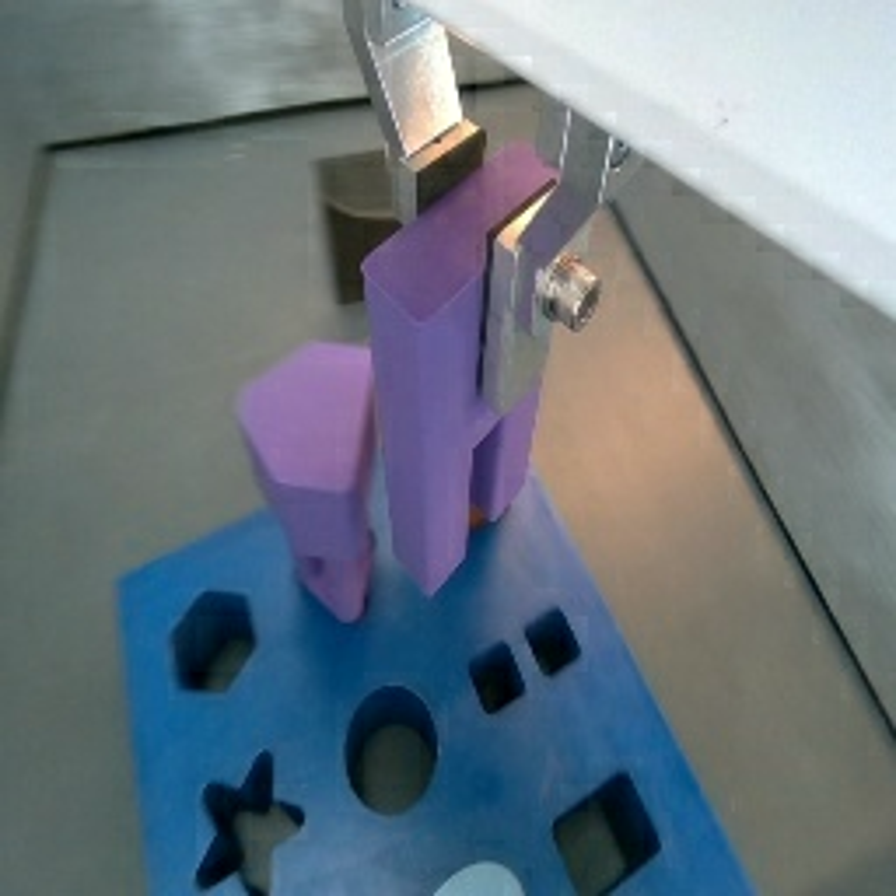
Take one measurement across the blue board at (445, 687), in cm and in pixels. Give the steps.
Real size ≈ 24.8 cm
Opposite edges: (131, 687), (645, 687)
Apparent size = 645 − 131 = 514 px
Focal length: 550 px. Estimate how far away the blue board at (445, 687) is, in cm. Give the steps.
Distance = focal length × real size ÷ apparent size = 550 × 24.8 ÷ 514 = 26.5 cm
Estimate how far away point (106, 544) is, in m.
0.347
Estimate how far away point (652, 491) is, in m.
0.378
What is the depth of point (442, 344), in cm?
13.2
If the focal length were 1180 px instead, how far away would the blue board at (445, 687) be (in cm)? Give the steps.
Distance = focal length × real size ÷ apparent size = 1180 × 24.8 ÷ 514 = 56.9 cm
